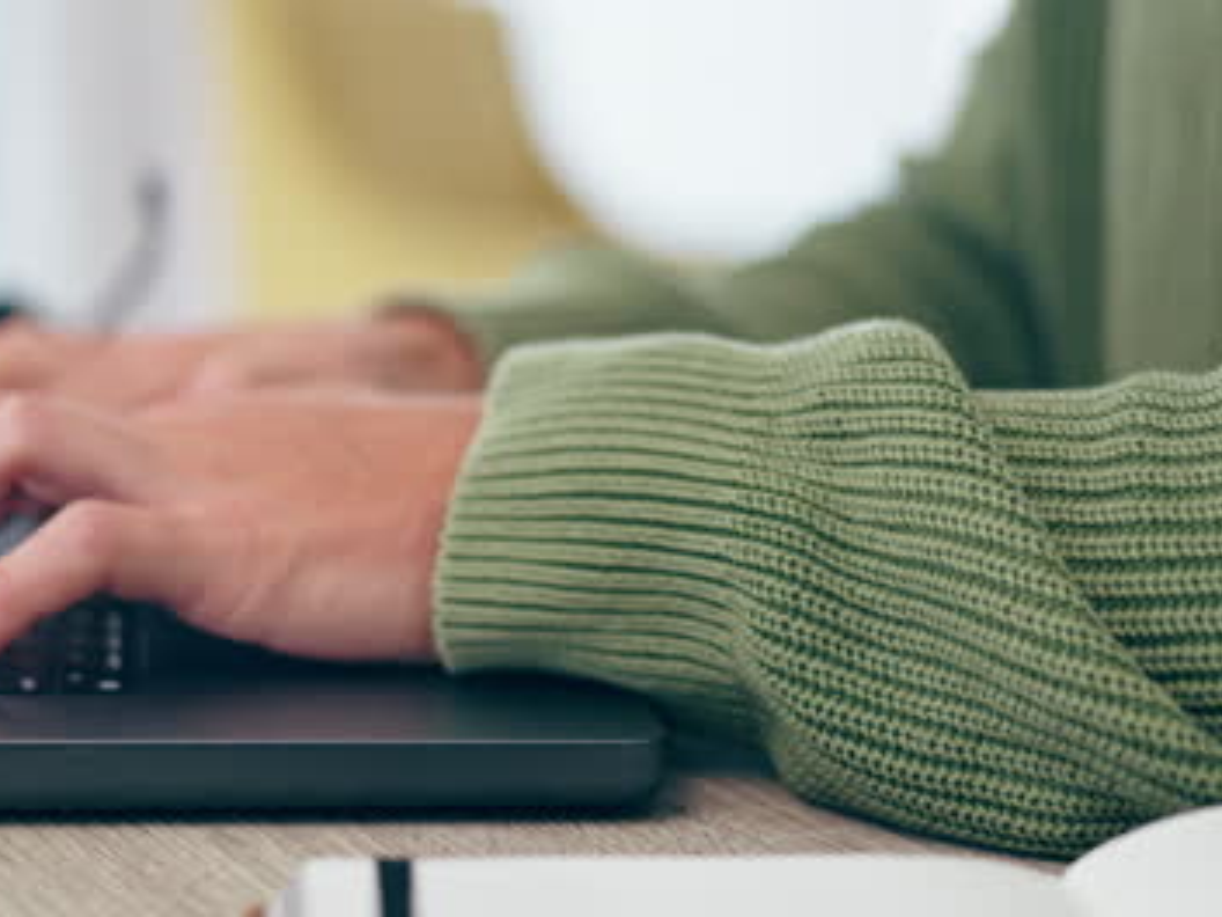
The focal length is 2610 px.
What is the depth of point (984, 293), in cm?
86.7
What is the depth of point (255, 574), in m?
0.609
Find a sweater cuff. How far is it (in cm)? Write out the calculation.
Position in the image: (619, 515)
Edges: (550, 668), (699, 335)
Size in pixels = sqrt((699 - 550)^2 + (668 - 335)^2) = 365 px
Physical size: about 8.2 cm
Distance from the camera = focal length * physical size / size in pixels = 2610 * 8.2 / 365 = 58.6 cm
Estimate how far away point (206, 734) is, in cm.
54.7
